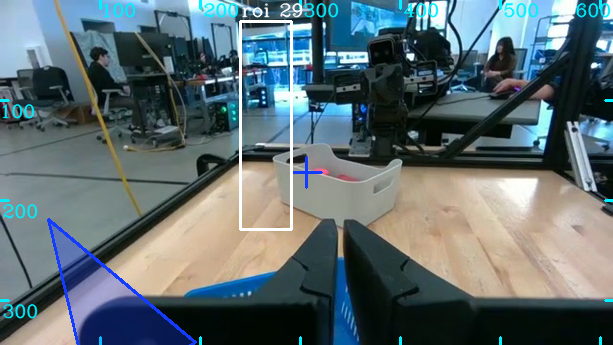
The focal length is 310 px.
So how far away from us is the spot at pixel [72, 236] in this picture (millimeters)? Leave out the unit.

2170

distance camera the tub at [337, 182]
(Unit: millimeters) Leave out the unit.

445

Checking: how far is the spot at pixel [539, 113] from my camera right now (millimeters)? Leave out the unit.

861

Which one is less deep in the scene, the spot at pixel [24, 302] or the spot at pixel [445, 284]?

spot at pixel [445, 284]

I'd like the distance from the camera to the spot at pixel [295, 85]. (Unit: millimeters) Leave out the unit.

4974

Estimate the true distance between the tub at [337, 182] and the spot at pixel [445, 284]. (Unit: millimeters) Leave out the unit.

382

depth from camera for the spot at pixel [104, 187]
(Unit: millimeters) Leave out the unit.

3025

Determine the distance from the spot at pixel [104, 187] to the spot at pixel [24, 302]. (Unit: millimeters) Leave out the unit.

3184

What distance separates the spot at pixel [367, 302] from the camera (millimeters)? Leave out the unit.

76

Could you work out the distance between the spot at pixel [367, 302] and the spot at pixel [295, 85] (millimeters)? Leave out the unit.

5120

